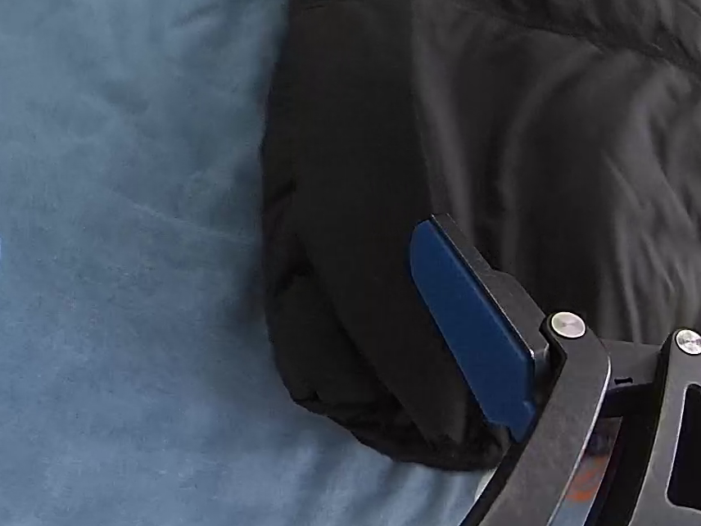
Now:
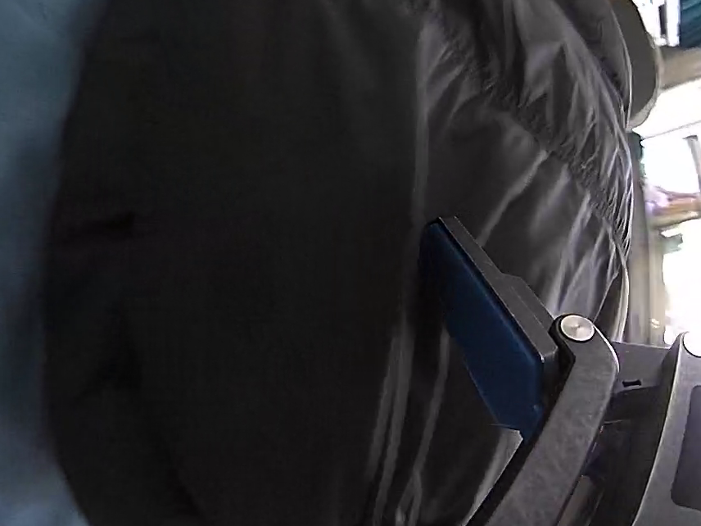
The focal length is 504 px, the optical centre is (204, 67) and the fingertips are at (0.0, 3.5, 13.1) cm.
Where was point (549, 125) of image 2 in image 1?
[598, 26]
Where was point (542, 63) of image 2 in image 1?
out of view
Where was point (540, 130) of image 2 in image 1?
[587, 32]
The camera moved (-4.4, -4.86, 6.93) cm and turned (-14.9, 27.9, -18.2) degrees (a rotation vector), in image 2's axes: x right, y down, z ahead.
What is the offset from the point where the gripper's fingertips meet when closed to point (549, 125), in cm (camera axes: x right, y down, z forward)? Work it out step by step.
In image 1: (598, 26)
Lens distortion: too large to triangulate
Estimated depth ≈ 14.3 cm
Right of the camera ≈ 11.9 cm
Down from the camera ≈ 2.0 cm
From the fingertips = (right, down, depth) − fingertips = (11.9, 2.0, 14.3) − (0.0, 3.5, 13.1) = (11.9, -1.5, 1.2) cm
Between the fingers? no
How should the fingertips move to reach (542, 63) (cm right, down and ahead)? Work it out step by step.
In image 1: out of view, so can't triangulate
Estimated depth ≈ 14.6 cm
Right of the camera ≈ 11.7 cm
Down from the camera ≈ -0.1 cm
From the fingertips = (right, down, depth) − fingertips = (11.7, -0.1, 14.6) − (0.0, 3.5, 13.1) = (11.7, -3.6, 1.5) cm
Between the fingers? no
